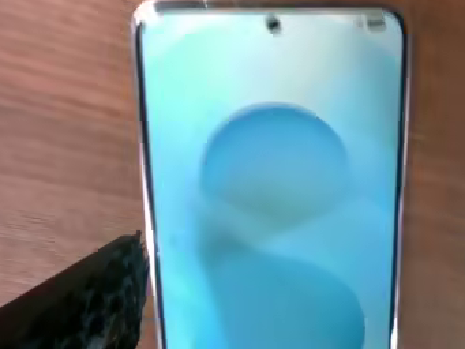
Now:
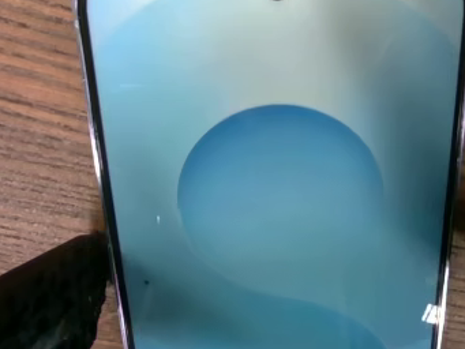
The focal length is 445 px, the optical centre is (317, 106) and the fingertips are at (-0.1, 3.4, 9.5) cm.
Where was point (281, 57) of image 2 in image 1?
[277, 71]
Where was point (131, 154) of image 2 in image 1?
[167, 140]
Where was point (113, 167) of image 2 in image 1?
[154, 153]
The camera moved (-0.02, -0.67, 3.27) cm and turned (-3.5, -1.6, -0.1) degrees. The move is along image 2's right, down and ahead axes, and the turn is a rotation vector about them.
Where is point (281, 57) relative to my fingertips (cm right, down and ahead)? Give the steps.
In image 1: (277, 71)
Lens distortion: small, but the shift is too small to rely on once the turn is undone
Depth by eye ≈ 8.3 cm
Right of the camera = (x - centre x) × depth / focal length = (281 - 317) × 8.3 / 445 = -0.7 cm
Down from the camera = (y - centre y) × depth / focal length = (57 - 106) × 8.3 / 445 = -0.9 cm
From the fingertips = (right, down, depth) - fingertips = (-0.7, -0.9, 8.3) - (-0.1, 3.4, 9.5) = (-0.6, -4.3, -1.2) cm
Between the fingers? no
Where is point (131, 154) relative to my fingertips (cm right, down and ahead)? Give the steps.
In image 1: (167, 140)
Lens distortion: small
Without the rotation = (167, 140) rotated by (3.5, 1.6, 0.1) degrees = (181, 112)
Parallax in x = 181 - 131 = 50 px
Pixels from centre = 181 - 317 = -136 px
Depth = (focal length × move right - pixels from centre × move ahead) / parallax = (445 × (-0.02) - (-136) × 3.27) / 50 = (-8.9 - (-444.72)) / 50 = 435.82 / 50 = 8.7 cm
Right of the camera = (x - centre x) × depth / focal length = (131 - 317) × 8.7 / 445 = -3.6 cm
Down from the camera = (y - centre y) × depth / focal length = (154 - 106) × 8.7 / 445 = 0.9 cm
From the fingertips = (right, down, depth) - fingertips = (-3.6, 0.9, 8.7) - (-0.1, 3.4, 9.5) = (-3.5, -2.5, -0.8) cm
Between the fingers? no
